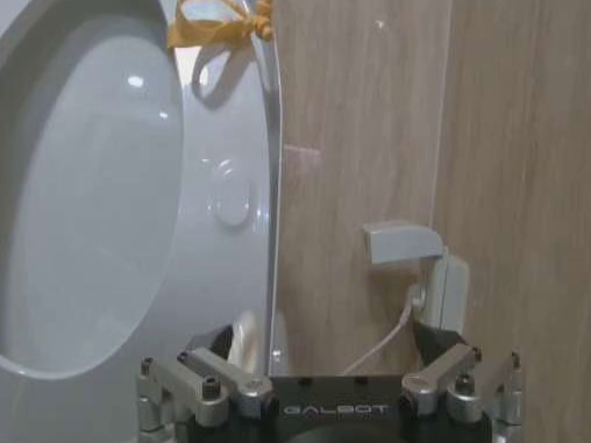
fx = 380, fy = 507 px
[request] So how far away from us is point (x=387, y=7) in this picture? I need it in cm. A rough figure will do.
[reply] 68
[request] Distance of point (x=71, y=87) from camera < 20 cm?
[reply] No
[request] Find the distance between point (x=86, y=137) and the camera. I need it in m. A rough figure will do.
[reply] 0.38
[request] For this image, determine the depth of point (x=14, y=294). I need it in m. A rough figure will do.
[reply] 0.34
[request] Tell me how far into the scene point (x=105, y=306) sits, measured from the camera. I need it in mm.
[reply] 365
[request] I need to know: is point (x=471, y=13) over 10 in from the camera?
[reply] Yes
